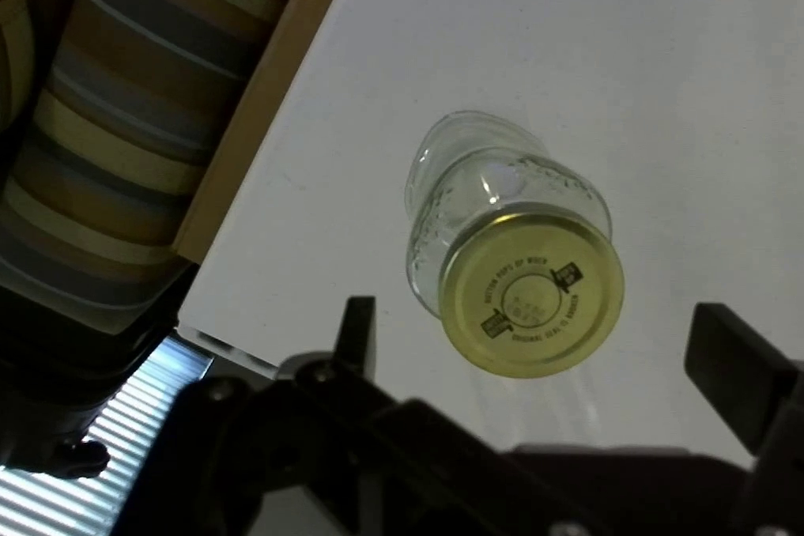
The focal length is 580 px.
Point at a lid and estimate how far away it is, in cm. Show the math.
Location: (534, 272)
Endpoints: (440, 302), (624, 283)
Apparent span = sqrt((624 - 440)^2 + (302 - 283)^2) = 185 px
Actual span: about 6.4 cm
Depth = focal length * actual span / apparent span = 580 * 6.4 / 185 = 20.1 cm
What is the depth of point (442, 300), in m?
0.200
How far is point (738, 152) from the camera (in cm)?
36.8
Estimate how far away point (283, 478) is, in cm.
11.4
